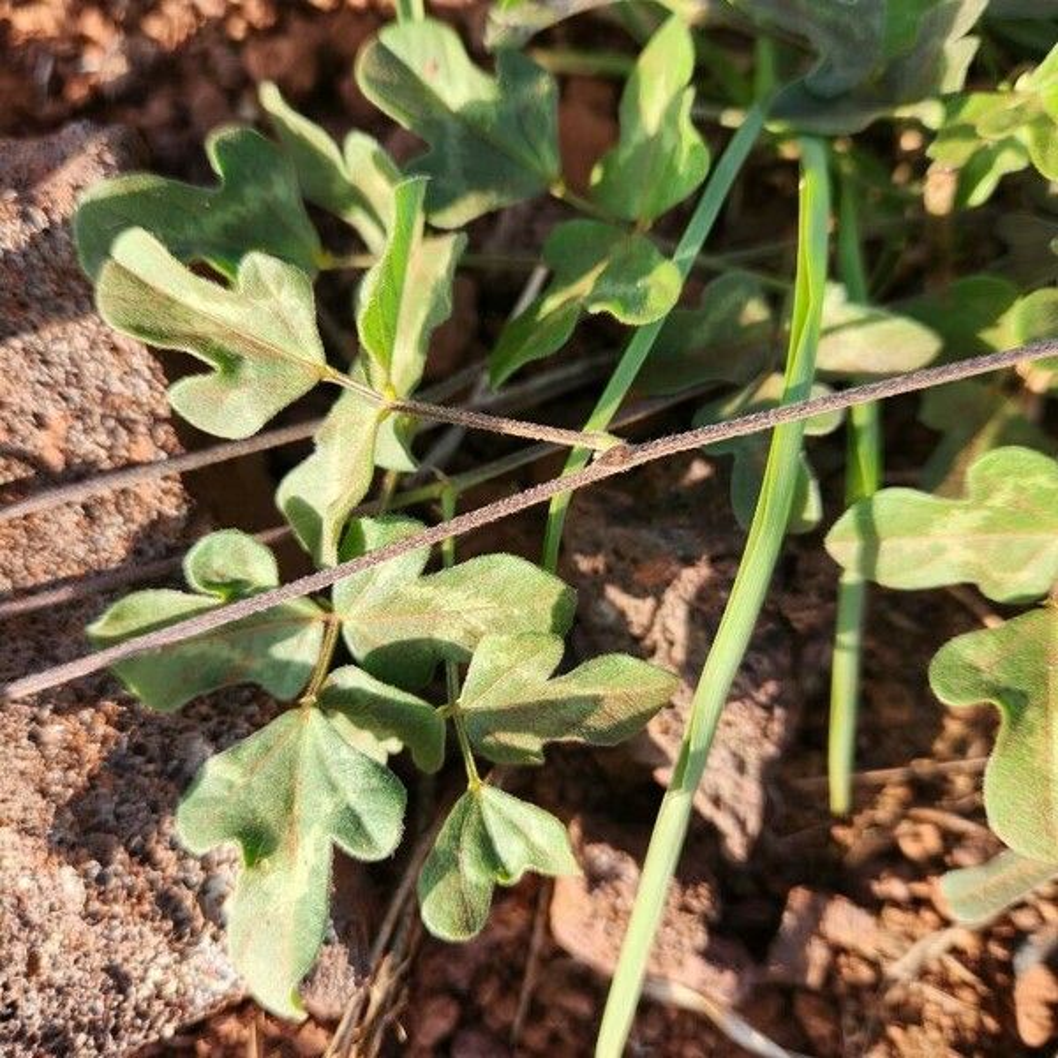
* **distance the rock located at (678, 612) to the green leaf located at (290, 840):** 6.9 cm
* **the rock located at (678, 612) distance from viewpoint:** 28.5 cm
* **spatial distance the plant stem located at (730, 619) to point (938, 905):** 5.5 cm
